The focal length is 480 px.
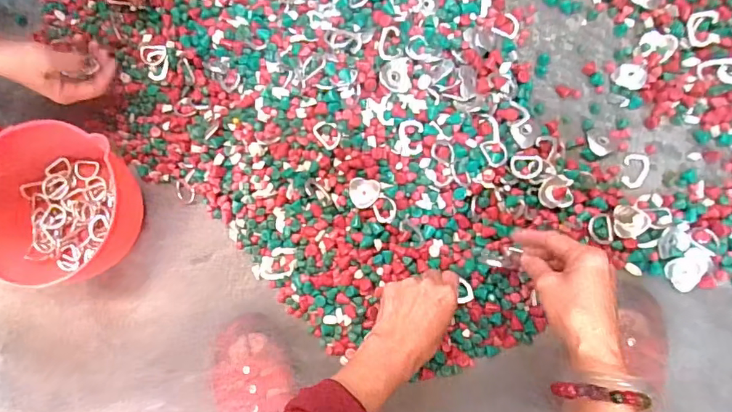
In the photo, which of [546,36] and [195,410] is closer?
[195,410]

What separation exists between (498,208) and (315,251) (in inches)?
8.51

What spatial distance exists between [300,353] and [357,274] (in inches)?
4.50

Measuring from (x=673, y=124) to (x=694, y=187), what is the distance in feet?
0.25

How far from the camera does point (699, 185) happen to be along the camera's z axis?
560mm

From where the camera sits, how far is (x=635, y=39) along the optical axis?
0.58 meters

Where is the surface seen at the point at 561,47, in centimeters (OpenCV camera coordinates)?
(23.2, -19.0, 59.5)

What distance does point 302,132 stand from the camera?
56.2cm

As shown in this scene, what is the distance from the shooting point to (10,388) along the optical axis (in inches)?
23.27

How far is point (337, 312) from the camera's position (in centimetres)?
55.9

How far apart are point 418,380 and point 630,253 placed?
27.2 centimetres

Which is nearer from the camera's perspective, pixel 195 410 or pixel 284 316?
pixel 195 410

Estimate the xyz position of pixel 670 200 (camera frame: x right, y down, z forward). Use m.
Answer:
(0.335, -0.005, 0.556)

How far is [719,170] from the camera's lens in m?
0.56

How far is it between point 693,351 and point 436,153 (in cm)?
32.7

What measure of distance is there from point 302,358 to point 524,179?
32.5cm

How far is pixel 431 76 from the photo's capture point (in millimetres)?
547

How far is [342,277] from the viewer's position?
0.55m

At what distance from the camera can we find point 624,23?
1.920ft

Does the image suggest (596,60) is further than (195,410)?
Yes

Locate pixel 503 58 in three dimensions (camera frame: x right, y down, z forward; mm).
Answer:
(163, -177, 592)
